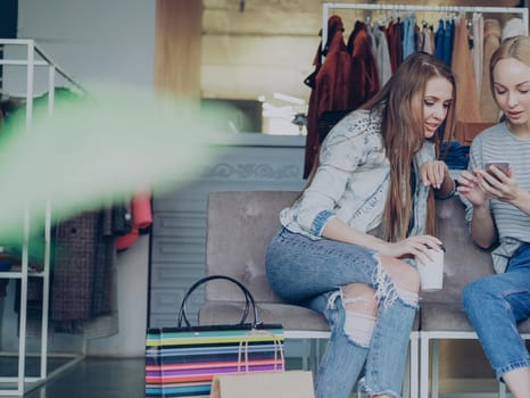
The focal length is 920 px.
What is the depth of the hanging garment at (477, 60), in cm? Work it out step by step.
Endpoints: (479, 13), (479, 97)
Actual size ≈ 37.3 cm
Size in pixels = 97 − 13 = 84 px
Distance = focal length × actual size ÷ size in pixels = 920 × 37.3 ÷ 84 = 408.5 cm
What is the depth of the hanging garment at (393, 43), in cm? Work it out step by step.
Endpoints: (391, 21), (394, 73)
Actual size ≈ 23.4 cm
Size in pixels = √((394 − 391)² + (73 − 21)²) = 52 px
Distance = focal length × actual size ÷ size in pixels = 920 × 23.4 ÷ 52 = 414.0 cm
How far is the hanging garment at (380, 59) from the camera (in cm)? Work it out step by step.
Endpoints: (374, 25), (386, 83)
Actual size ≈ 26.2 cm
Size in pixels = √((386 − 374)² + (83 − 25)²) = 59 px
Distance = focal length × actual size ÷ size in pixels = 920 × 26.2 ÷ 59 = 408.5 cm
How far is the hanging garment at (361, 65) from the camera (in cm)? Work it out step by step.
Endpoints: (358, 20), (358, 107)
Actual size ≈ 37.8 cm
Size in pixels = 107 − 20 = 87 px
Distance = focal length × actual size ÷ size in pixels = 920 × 37.8 ÷ 87 = 399.7 cm
